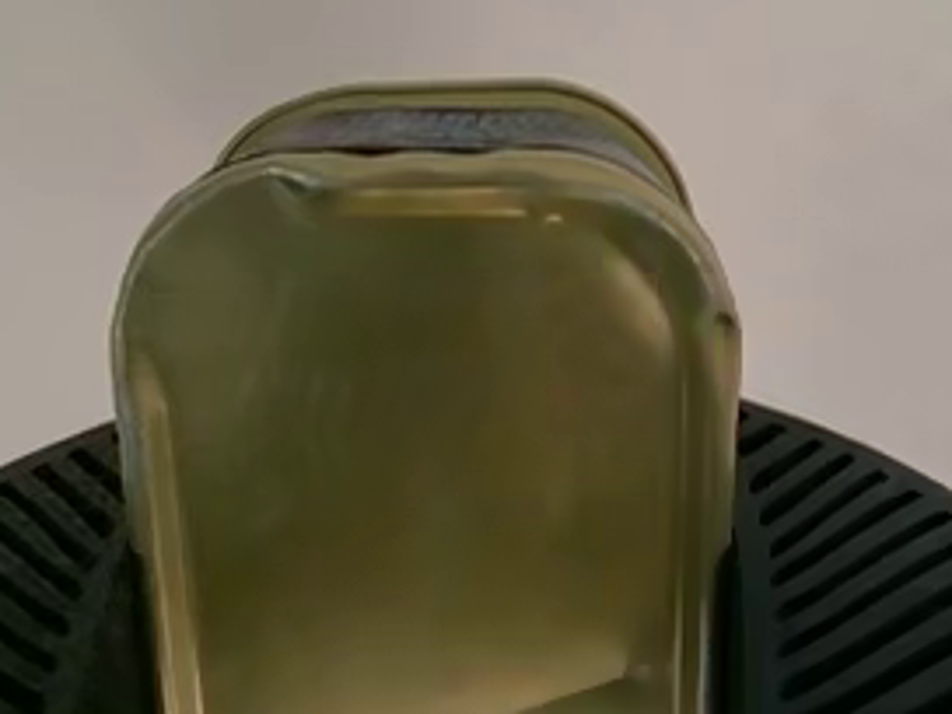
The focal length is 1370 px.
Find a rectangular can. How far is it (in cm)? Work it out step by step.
Location: (425, 351)
Endpoints: (152, 614), (708, 614)
Size in pixels = 708 - 152 = 556 px
Real size: about 4.5 cm
Distance = focal length * real size / size in pixels = 1370 * 4.5 / 556 = 11.1 cm
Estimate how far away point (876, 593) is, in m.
0.10
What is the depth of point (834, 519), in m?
0.11
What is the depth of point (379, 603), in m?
0.11
